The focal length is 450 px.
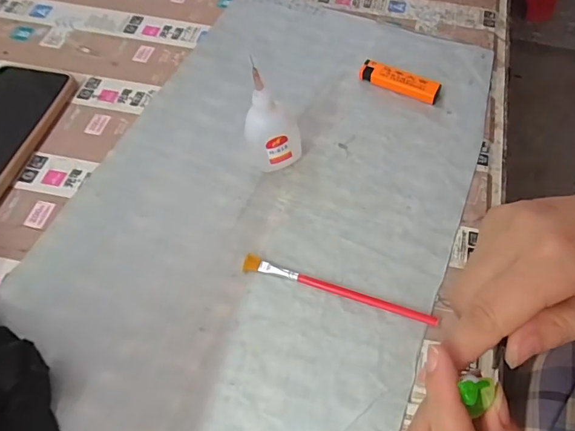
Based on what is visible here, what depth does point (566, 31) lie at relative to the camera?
1370mm

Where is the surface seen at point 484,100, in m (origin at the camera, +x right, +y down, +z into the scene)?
(0.194, -0.113, 0.407)

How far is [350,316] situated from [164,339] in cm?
13.1

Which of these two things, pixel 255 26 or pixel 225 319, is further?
pixel 255 26

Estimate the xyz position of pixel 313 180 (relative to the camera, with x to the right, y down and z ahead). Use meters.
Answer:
(0.025, -0.031, 0.390)

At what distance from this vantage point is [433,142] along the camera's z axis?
39.5 centimetres

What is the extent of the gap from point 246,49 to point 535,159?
3.166 ft

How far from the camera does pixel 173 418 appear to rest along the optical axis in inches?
12.43

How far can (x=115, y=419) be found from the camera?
1.053ft

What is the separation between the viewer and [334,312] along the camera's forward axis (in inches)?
13.12

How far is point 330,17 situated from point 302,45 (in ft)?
0.163

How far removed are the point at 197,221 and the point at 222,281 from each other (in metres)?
0.059

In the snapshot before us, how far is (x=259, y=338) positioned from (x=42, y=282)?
16.9 cm

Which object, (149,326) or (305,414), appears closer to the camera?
(305,414)

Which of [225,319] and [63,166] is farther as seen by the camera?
[63,166]

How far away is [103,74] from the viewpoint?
18.78 inches

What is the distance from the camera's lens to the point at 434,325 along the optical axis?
31.5 cm

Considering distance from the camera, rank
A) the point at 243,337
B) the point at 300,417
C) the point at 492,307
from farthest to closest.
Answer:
the point at 243,337 → the point at 300,417 → the point at 492,307

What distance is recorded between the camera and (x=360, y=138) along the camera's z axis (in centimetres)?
40.5

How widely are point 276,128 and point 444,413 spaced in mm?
251

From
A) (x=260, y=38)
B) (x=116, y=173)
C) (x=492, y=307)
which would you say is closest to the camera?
(x=492, y=307)

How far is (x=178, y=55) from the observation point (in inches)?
18.95

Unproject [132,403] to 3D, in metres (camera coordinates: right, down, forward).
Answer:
(-0.097, 0.122, 0.324)
